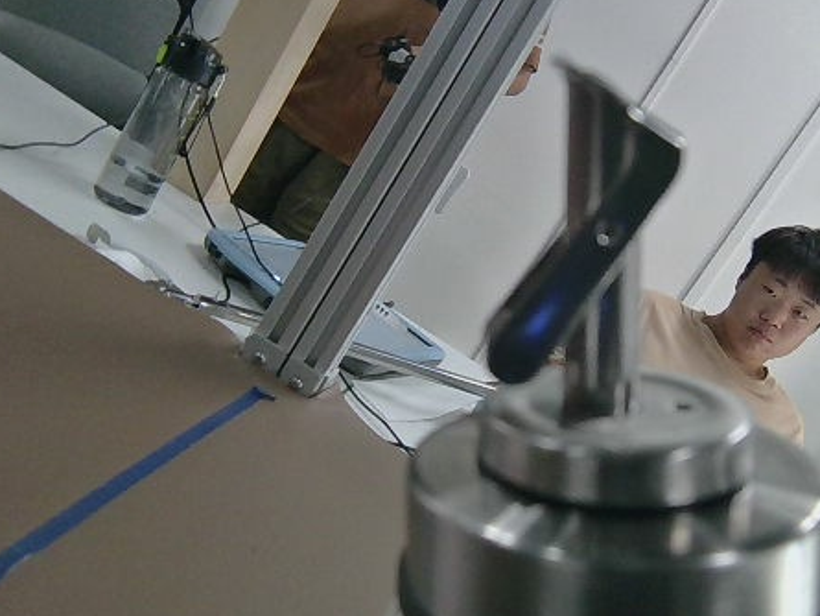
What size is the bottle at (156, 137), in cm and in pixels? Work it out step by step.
Actual span ≈ 23.4 cm
Edge pixels: (120, 210), (204, 41)
Apparent span = √((204 - 120)² + (210 - 41)²) = 189 px
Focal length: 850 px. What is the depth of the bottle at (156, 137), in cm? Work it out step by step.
Distance from the camera = focal length × actual span / apparent span = 850 × 23.4 / 189 = 105.2 cm
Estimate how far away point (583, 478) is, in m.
0.19
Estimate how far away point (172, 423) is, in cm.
51.1
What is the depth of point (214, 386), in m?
0.58
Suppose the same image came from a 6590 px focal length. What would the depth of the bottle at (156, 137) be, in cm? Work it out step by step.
Distance from the camera = focal length × actual span / apparent span = 6590 × 23.4 / 189 = 815.9 cm
